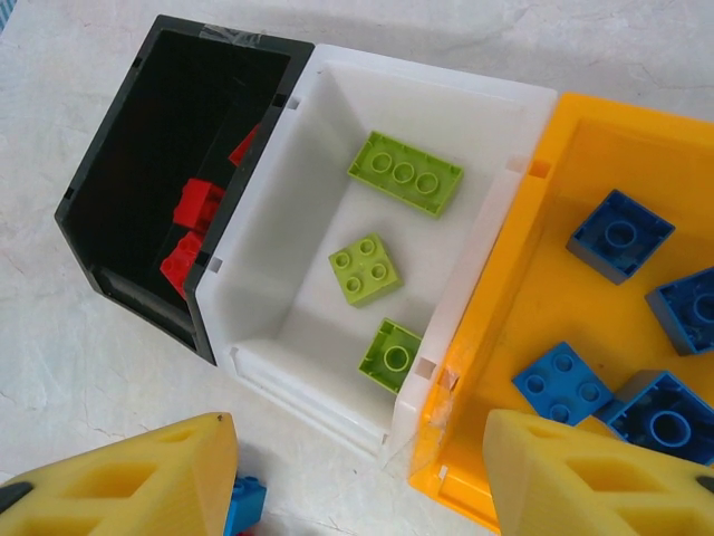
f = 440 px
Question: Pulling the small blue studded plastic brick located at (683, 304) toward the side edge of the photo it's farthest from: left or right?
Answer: left

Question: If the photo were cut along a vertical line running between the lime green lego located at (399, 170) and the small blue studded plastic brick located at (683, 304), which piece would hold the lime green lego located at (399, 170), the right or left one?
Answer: left

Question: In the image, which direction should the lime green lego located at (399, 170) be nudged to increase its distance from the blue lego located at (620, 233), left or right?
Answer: left

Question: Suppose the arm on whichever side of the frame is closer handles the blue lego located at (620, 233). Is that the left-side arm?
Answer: no

